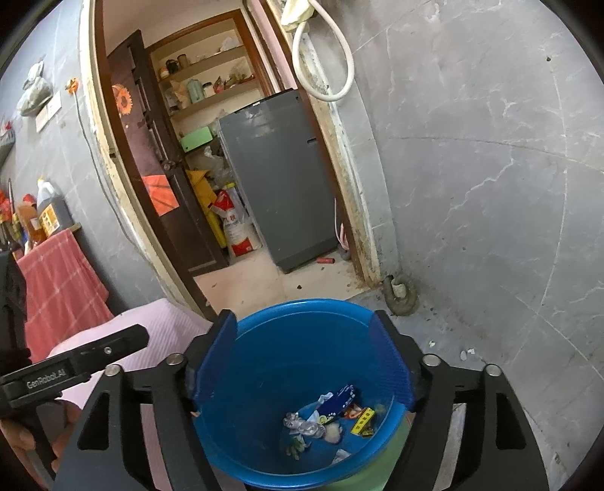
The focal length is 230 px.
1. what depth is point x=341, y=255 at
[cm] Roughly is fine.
~120 cm.
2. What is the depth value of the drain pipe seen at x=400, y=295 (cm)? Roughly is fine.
~79 cm.
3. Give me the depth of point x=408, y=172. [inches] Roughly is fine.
~23 in.
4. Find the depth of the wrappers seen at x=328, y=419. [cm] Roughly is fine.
~37 cm.
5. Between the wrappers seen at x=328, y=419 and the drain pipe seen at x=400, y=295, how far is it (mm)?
~556 mm.
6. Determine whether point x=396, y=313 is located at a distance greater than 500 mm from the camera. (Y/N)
Y.
